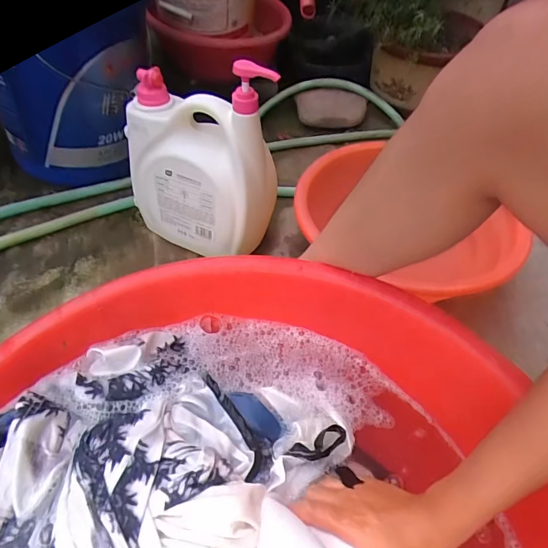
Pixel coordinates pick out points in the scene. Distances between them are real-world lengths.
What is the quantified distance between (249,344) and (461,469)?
24.9 centimetres

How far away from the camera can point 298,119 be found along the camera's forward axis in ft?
3.379

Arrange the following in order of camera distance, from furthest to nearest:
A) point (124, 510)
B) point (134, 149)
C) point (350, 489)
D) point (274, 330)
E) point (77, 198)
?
point (77, 198)
point (134, 149)
point (274, 330)
point (350, 489)
point (124, 510)

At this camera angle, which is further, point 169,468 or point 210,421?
point 210,421

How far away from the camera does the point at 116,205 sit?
810 millimetres

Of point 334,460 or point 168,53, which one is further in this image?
point 168,53

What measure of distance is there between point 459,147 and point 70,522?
406mm

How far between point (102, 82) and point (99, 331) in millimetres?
509

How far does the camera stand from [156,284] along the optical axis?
451 mm

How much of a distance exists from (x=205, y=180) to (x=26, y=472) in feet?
1.404

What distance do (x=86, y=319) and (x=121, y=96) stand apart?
1.683 feet

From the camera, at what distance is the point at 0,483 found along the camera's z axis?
0.347 metres

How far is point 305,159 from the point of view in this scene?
3.195 ft

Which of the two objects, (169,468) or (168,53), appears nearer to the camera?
(169,468)

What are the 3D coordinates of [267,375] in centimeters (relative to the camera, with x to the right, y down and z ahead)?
(-0.8, 11.5, 46.6)

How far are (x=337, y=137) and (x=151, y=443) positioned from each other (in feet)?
2.762

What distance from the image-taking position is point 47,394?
40.7 centimetres

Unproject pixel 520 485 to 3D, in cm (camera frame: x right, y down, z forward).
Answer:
(18.3, 15.7, 30.8)

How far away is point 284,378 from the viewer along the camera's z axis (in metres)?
0.468

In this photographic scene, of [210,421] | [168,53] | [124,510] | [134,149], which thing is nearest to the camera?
[124,510]

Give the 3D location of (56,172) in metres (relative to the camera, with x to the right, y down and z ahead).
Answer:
(-0.438, -0.206, 0.835)

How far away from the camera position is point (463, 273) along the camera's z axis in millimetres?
566

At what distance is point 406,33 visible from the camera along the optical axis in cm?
83.0
